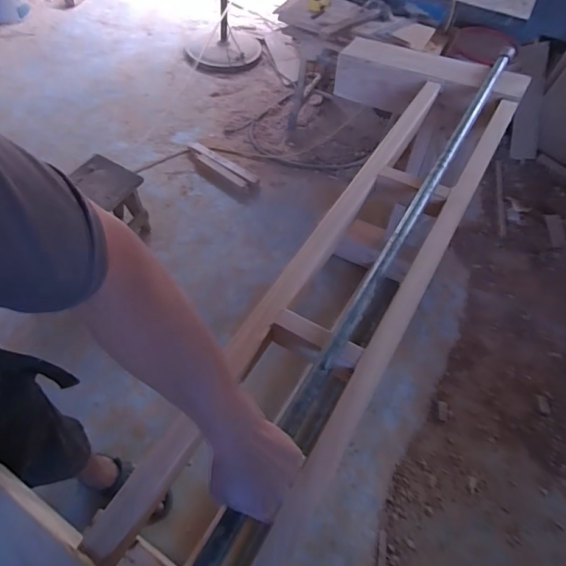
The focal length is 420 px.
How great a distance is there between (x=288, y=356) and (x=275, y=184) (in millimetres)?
814

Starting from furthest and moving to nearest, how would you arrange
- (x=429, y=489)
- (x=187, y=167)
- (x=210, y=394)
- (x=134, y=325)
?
(x=187, y=167) → (x=429, y=489) → (x=210, y=394) → (x=134, y=325)

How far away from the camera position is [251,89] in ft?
7.097

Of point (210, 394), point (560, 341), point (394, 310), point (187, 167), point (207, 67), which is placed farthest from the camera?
point (207, 67)

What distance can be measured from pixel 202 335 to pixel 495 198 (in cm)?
193.0

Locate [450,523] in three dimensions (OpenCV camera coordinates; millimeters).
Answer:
(474, 693, 1234)

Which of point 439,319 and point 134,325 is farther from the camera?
point 439,319

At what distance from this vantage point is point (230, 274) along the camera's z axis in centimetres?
158.4

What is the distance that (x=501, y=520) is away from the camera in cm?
124.3

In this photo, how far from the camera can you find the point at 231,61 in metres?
2.242

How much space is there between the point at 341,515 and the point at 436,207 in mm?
872

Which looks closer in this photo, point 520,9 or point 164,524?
point 164,524

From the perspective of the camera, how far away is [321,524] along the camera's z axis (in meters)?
1.144

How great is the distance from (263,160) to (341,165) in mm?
356

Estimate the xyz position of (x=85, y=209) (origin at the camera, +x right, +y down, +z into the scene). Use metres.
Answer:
(-0.132, -0.048, 0.266)

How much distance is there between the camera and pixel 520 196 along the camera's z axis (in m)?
1.929

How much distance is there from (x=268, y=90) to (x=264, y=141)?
0.365m

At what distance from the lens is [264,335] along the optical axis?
1.966 feet

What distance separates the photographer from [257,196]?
179.9cm

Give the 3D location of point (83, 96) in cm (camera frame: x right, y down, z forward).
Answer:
(-107.6, -99.4, 215.5)

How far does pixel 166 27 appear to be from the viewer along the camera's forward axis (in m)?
2.404

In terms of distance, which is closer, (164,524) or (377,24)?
(164,524)

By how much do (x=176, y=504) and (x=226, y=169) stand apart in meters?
1.329
